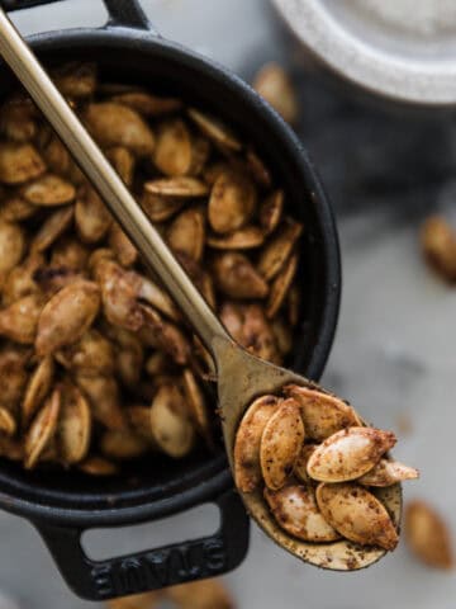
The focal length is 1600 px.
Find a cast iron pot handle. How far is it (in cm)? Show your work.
Position in the image: (150, 561)
Endpoints: (61, 571), (246, 543)
Size in pixels = √((246 - 61)² + (571 - 543)²) = 187 px
Physical size ≈ 3.9 cm
Distance = focal length × physical size / size in pixels = 1600 × 3.9 / 187 = 33.4 cm
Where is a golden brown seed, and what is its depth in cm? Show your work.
Position in the image: (251, 443)
Endpoints: (241, 490), (262, 396)
Size in pixels = √((262 - 241)² + (490 - 396)²) = 96 px
Physical size ≈ 1.9 cm
Distance = focal length × physical size / size in pixels = 1600 × 1.9 / 96 = 31.7 cm
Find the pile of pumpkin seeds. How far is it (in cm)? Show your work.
Position in the image: (318, 467)
Endpoints: (247, 409), (398, 537)
Size in pixels = √((398 - 247)² + (537 - 409)²) = 198 px
Physical size ≈ 3.9 cm
Distance = focal length × physical size / size in pixels = 1600 × 3.9 / 198 = 31.5 cm
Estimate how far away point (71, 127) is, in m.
0.311
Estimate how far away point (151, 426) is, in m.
0.350
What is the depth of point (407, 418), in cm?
40.1
